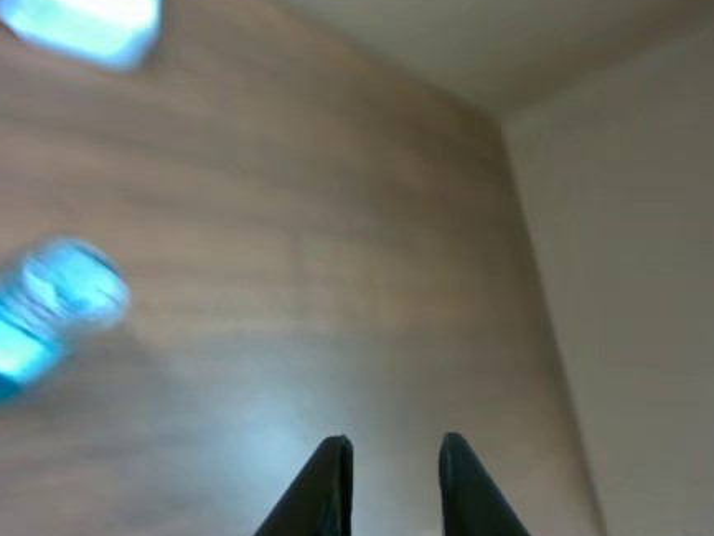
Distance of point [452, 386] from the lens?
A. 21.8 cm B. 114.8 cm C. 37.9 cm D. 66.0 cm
D
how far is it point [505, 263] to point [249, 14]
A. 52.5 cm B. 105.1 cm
A
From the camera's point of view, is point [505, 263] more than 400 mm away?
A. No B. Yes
B
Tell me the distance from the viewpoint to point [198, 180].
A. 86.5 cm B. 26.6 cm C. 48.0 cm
C
